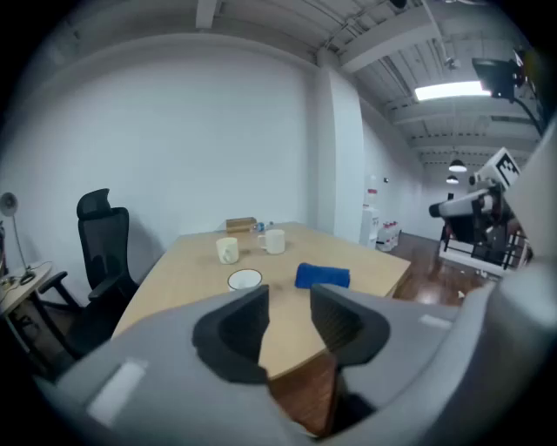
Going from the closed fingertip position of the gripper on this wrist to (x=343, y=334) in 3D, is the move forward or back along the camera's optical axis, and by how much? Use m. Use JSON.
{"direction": "back", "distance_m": 0.047}

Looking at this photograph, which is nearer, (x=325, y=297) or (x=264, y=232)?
(x=325, y=297)

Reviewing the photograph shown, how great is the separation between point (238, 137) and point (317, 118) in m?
0.893

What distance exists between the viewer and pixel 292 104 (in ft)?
3.383

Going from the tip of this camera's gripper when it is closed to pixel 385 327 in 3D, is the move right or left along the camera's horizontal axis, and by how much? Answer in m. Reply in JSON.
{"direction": "right", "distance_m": 0.040}

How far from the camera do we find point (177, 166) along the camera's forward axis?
746mm

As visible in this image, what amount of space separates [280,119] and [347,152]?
71.8 cm

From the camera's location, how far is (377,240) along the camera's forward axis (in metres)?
2.165

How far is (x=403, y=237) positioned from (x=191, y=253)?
164.85 inches

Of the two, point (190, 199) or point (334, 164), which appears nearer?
point (190, 199)

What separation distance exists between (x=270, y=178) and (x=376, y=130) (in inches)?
92.86

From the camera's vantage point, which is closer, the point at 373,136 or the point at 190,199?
the point at 190,199

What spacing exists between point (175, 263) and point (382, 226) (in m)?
2.999

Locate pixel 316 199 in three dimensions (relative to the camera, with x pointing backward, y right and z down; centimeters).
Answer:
(-135.2, 35.5, -23.0)

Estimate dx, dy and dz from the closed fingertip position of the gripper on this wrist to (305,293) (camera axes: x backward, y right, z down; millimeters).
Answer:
(-222, 53, 147)

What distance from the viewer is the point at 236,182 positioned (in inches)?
38.20

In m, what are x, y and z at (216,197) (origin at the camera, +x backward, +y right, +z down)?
(-0.925, -0.506, -0.185)

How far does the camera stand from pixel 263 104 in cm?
91.7

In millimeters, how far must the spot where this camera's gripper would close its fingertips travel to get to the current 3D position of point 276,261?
420

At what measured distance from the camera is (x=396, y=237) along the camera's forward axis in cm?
230.7

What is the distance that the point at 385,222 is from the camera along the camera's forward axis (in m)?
2.310

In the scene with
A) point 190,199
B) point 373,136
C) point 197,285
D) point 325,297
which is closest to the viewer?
point 325,297

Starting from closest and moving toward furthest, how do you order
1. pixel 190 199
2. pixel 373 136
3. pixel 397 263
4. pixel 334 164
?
1. pixel 397 263
2. pixel 190 199
3. pixel 334 164
4. pixel 373 136

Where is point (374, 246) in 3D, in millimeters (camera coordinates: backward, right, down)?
(-1677, 1347, 361)

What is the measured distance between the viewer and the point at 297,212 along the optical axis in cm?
127.3

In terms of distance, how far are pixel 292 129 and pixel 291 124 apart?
0.054m

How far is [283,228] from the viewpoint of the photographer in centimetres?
101.6
